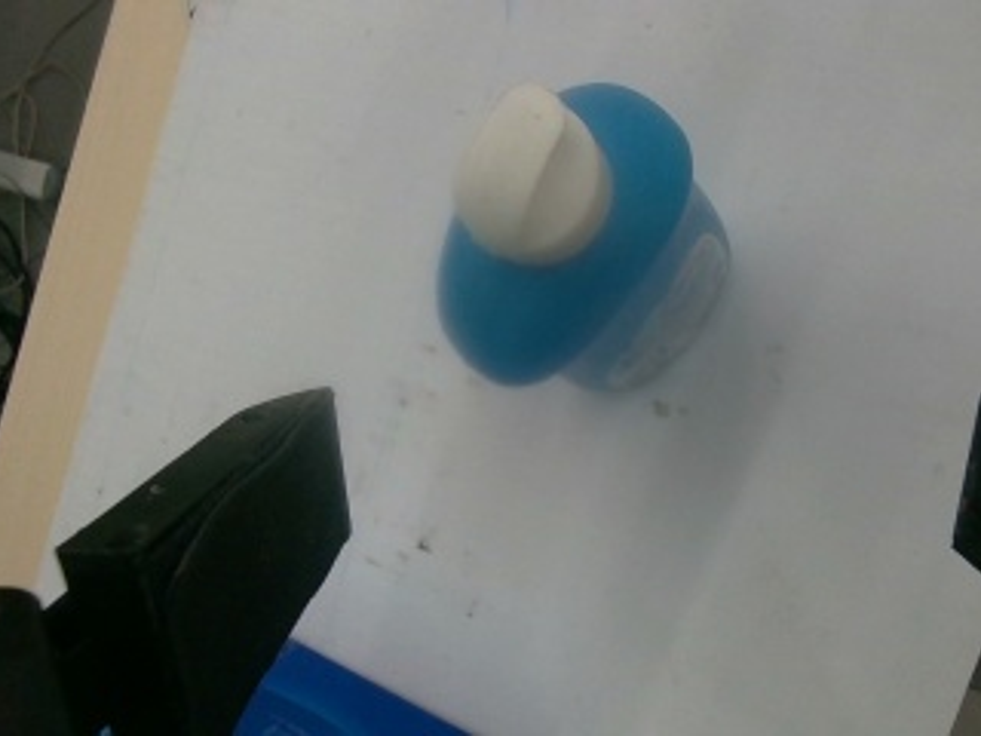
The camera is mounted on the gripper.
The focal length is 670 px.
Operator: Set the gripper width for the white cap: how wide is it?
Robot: 2.9 centimeters
